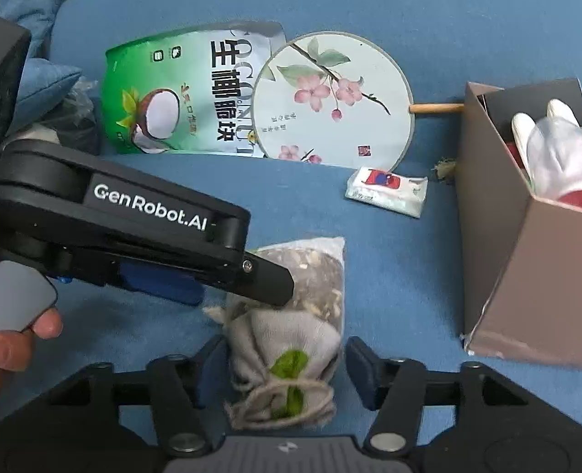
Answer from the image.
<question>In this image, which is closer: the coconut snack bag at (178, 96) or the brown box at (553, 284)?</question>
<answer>brown box</answer>
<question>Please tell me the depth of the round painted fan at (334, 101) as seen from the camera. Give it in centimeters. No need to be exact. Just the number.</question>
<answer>38</answer>
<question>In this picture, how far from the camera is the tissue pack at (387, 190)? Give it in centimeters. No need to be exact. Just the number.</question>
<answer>31</answer>
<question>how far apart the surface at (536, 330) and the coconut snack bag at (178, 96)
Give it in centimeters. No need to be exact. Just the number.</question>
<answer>47</answer>
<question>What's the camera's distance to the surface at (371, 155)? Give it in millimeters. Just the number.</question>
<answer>399</answer>
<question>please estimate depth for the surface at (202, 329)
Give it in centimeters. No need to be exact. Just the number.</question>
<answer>20</answer>
